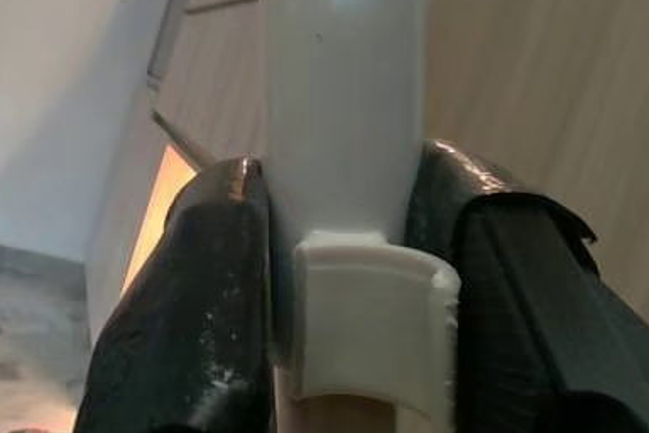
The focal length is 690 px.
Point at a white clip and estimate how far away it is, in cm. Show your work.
Pixel: (376, 301)
Edges: (295, 341), (455, 346)
Size in pixels = √((455 - 295)² + (346 - 341)²) = 160 px
Real size ≈ 1.7 cm
Distance = focal length × real size / size in pixels = 690 × 1.7 / 160 = 7.3 cm
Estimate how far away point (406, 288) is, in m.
0.07
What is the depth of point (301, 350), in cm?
7.7
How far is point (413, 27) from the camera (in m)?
0.08
